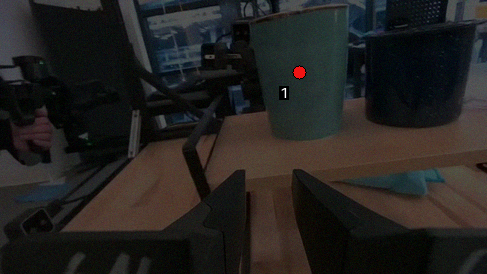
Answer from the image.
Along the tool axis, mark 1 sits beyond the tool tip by 128 millimeters.
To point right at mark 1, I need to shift 34 millimeters right and 33 millimeters up.
